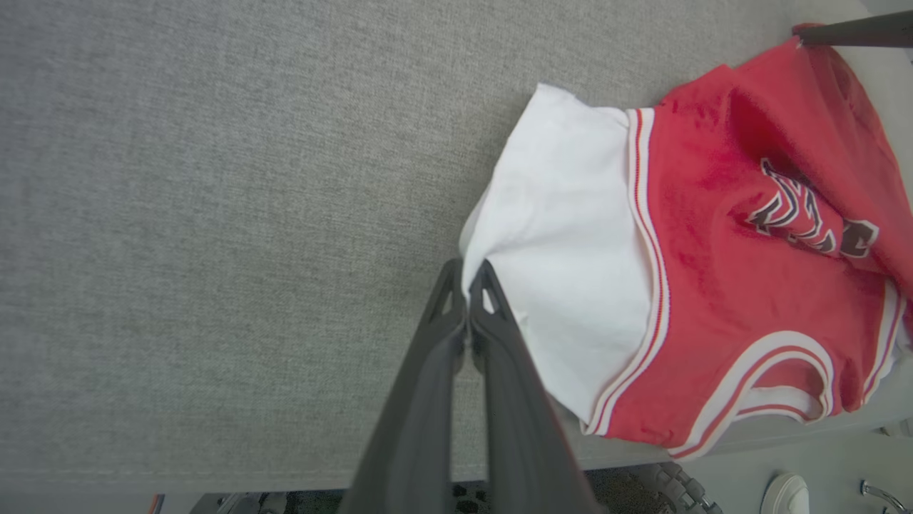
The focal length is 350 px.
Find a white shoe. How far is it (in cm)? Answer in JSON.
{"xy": [790, 493], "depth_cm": 71.3}
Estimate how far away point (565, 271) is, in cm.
15.0
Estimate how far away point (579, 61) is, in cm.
17.0
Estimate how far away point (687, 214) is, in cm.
18.0
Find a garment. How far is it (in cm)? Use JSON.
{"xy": [759, 186], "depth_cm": 18.0}
